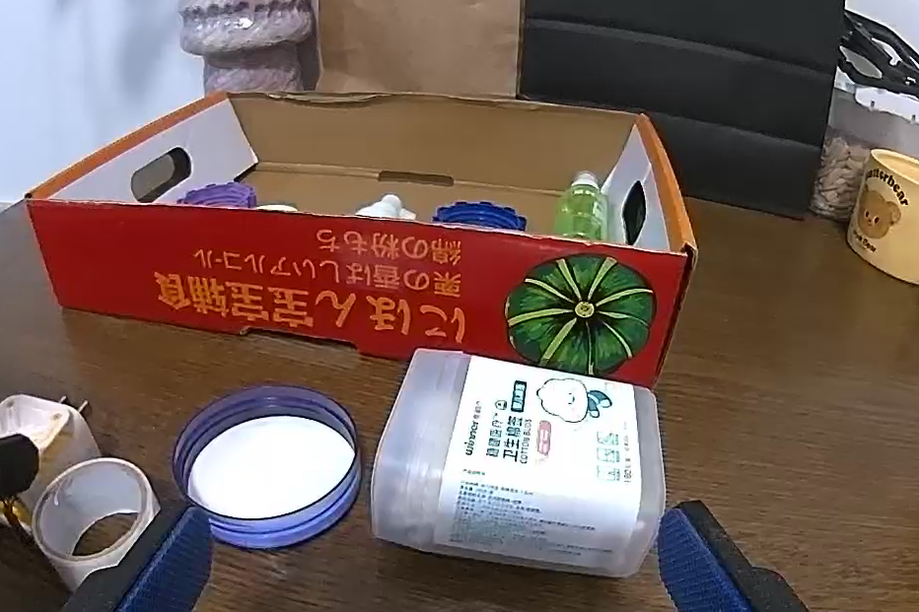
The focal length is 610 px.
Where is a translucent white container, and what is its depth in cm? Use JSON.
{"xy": [545, 473], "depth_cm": 16.1}
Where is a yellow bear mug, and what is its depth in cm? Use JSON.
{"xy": [913, 219], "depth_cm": 32.8}
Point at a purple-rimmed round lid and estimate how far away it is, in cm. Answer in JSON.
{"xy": [266, 459], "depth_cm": 21.5}
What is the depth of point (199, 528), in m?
0.102
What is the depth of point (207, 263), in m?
0.258
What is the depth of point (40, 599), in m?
0.158
